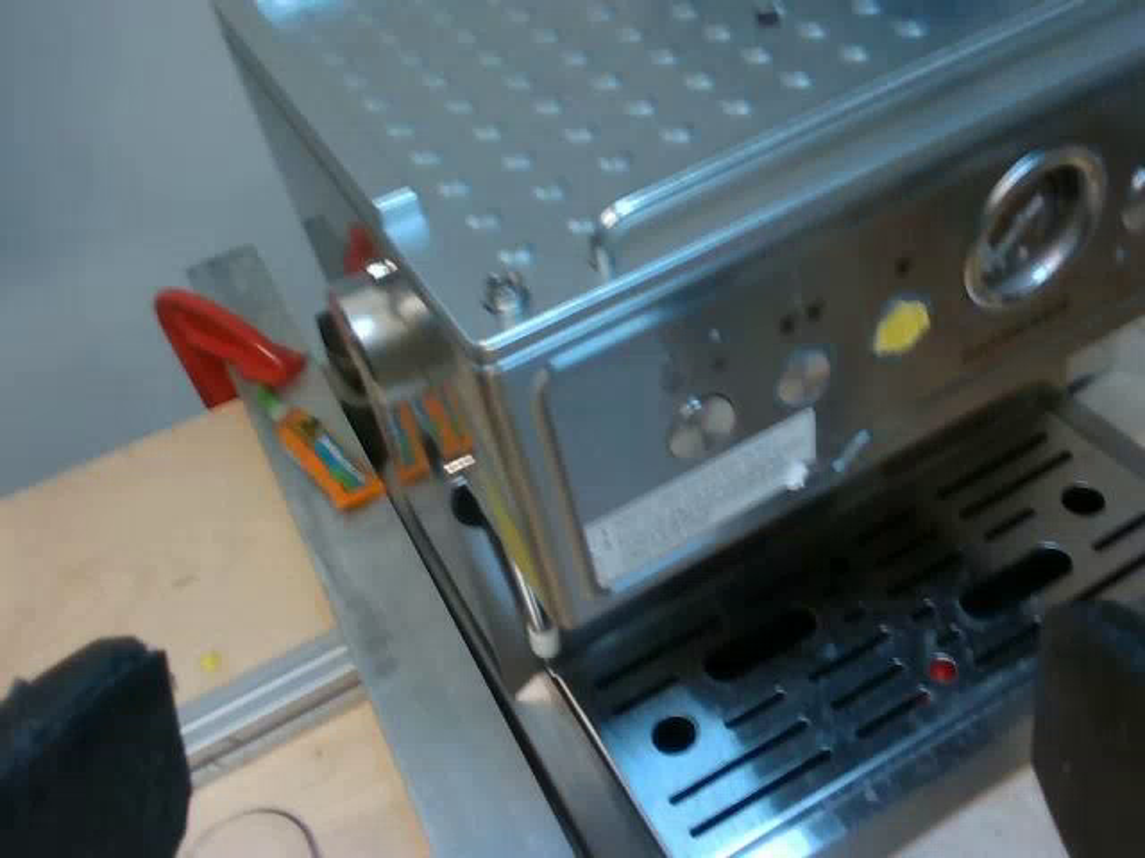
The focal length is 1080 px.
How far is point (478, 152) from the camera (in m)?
0.273
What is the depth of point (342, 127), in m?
0.288
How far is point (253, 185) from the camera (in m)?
1.074
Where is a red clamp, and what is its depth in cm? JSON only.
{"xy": [208, 338], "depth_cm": 66.1}
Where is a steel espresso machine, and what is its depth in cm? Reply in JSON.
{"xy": [741, 276], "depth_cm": 24.1}
